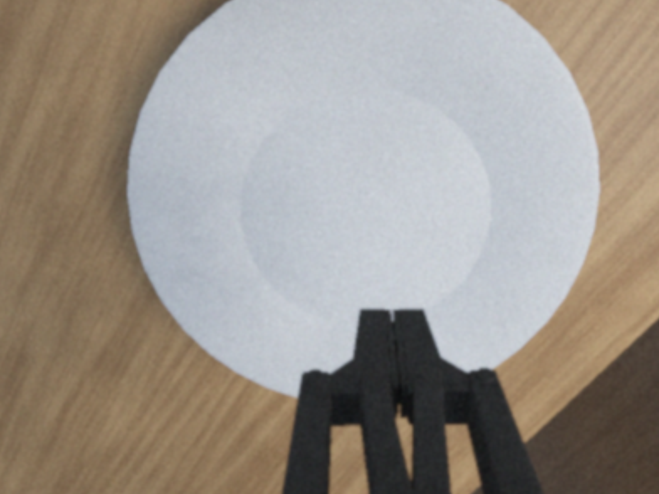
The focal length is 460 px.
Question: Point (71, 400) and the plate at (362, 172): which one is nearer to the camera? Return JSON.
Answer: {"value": "plate at (362, 172)"}

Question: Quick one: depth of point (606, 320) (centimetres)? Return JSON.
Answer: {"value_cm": 24}

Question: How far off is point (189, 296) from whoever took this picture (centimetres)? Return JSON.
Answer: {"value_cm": 22}

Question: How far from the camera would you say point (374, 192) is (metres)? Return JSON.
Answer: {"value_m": 0.21}

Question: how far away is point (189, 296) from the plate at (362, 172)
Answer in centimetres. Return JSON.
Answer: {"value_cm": 10}

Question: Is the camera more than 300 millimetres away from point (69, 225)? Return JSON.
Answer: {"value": false}

